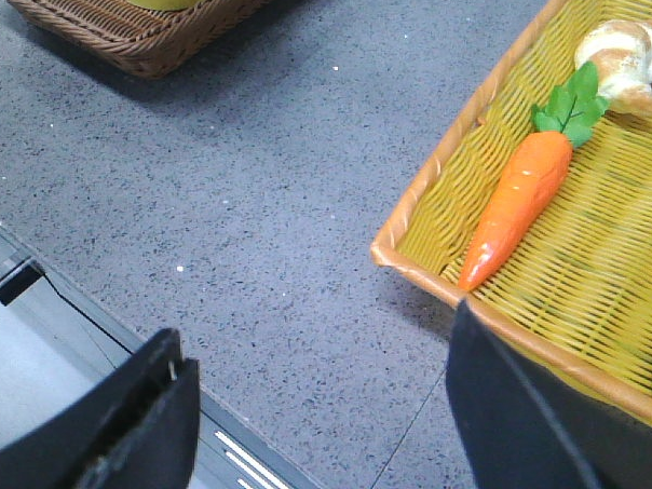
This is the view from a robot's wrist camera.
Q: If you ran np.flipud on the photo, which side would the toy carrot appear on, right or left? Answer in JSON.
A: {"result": "right"}
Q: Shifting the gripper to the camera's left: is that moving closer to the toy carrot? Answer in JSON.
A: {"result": "no"}
